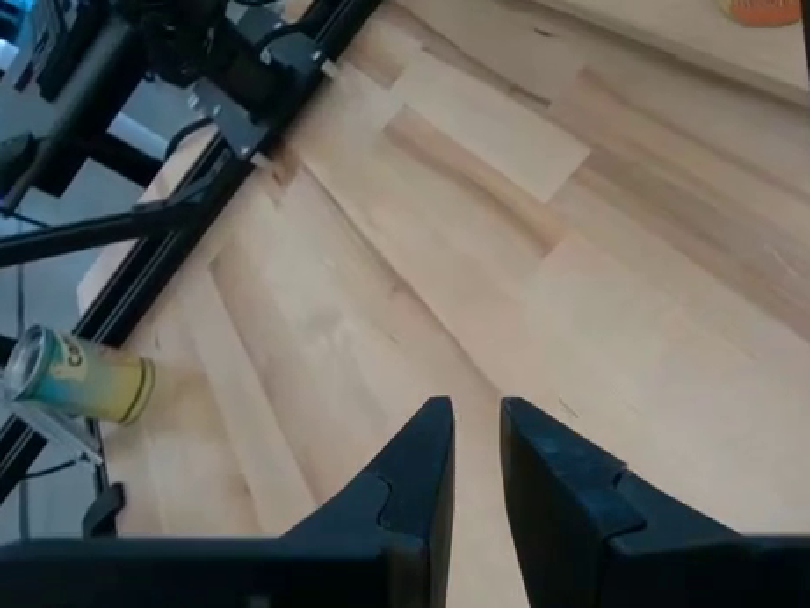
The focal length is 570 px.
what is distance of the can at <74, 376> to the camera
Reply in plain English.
Relative to the camera, the can at <74, 376> sits at a depth of 47.9 cm.
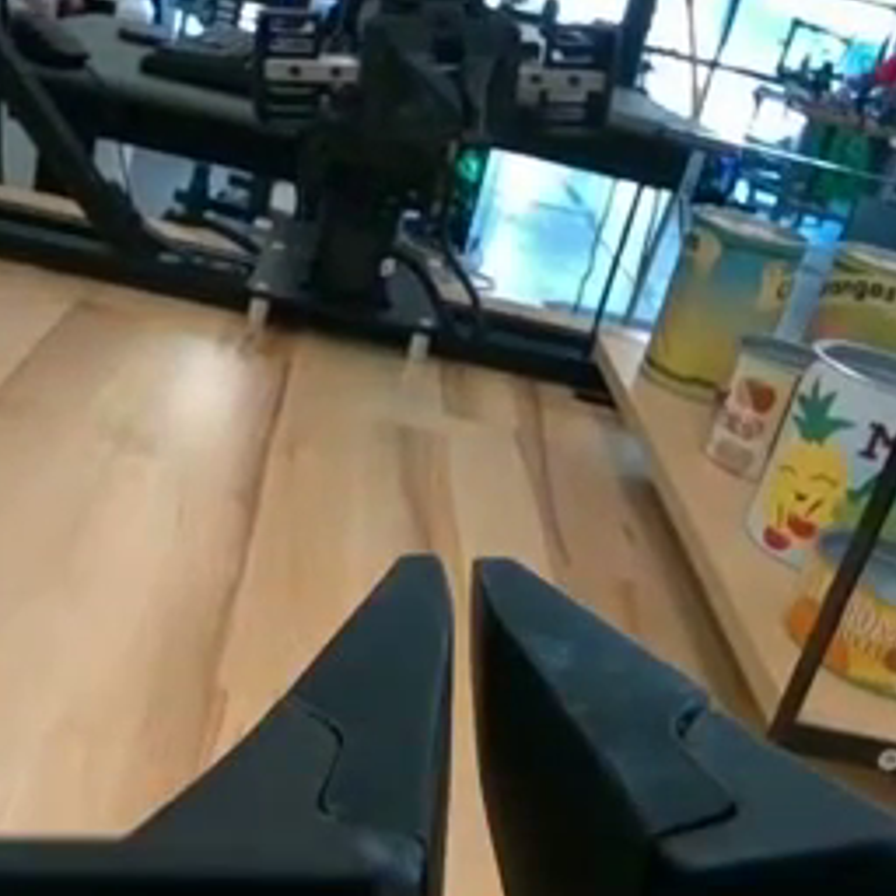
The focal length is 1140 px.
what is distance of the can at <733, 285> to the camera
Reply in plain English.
Relative to the camera, the can at <733, 285> sits at a depth of 61.9 cm.
